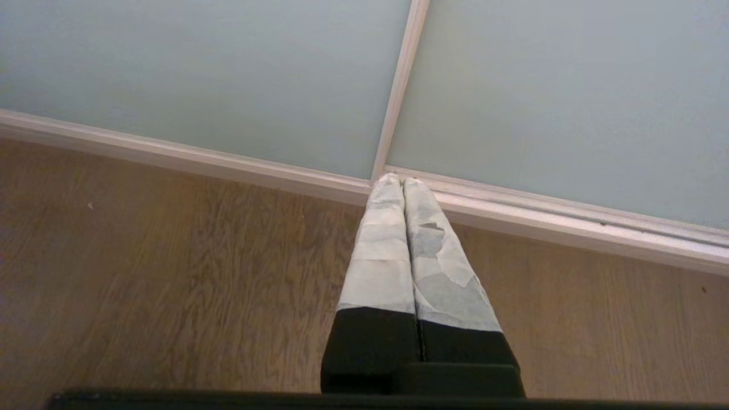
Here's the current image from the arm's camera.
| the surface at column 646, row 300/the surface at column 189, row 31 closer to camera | the surface at column 189, row 31 |
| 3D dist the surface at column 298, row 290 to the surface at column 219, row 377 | 0.201 m |
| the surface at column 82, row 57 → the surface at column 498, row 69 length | 0.568 m |
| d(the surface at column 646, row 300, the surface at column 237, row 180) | 0.942 m |
